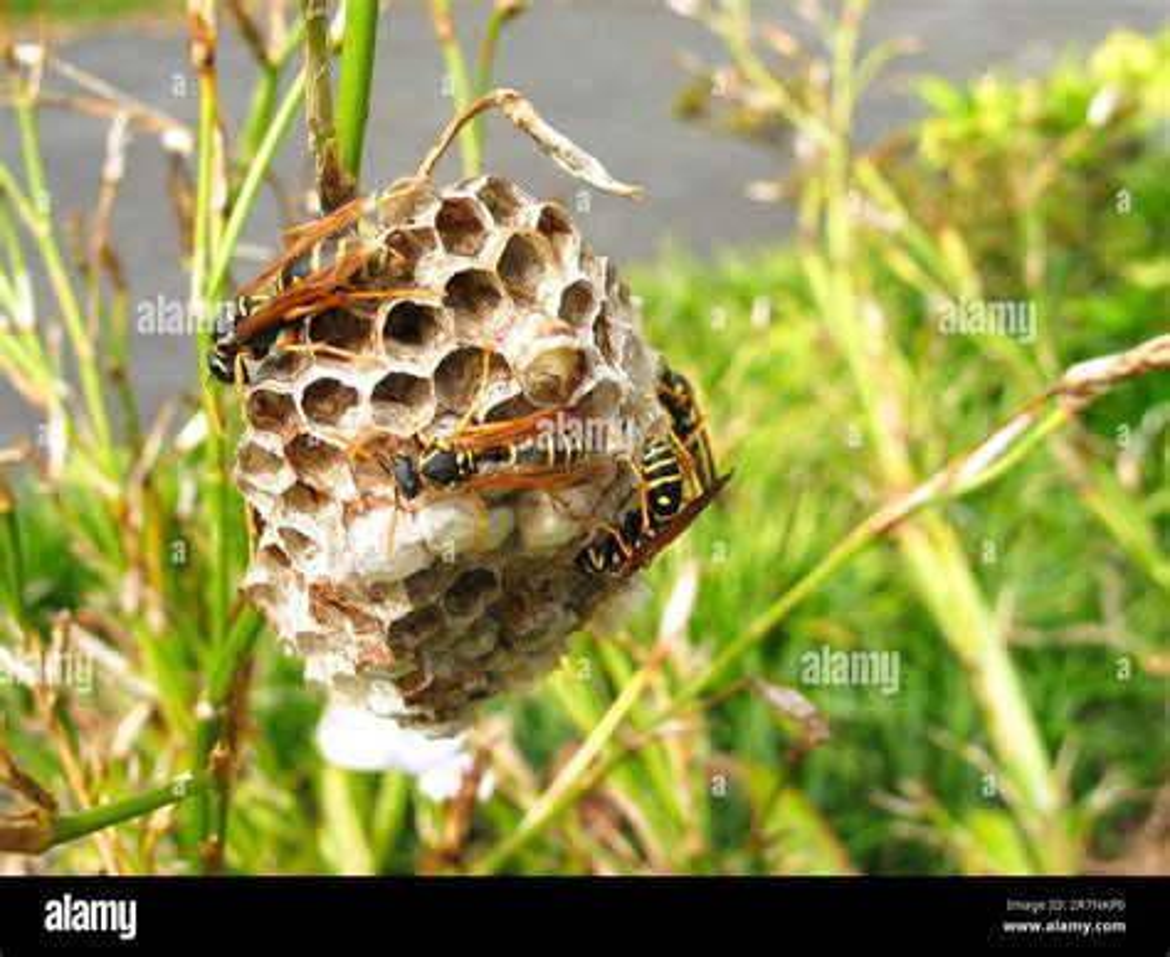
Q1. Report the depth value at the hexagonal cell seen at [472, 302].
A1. 179 millimeters

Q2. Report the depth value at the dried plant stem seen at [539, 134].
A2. 180 millimeters

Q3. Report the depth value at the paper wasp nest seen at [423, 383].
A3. 177 millimeters

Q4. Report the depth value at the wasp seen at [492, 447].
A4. 175 millimeters

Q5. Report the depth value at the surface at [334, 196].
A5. 175 millimeters

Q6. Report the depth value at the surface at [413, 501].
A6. 172 millimeters

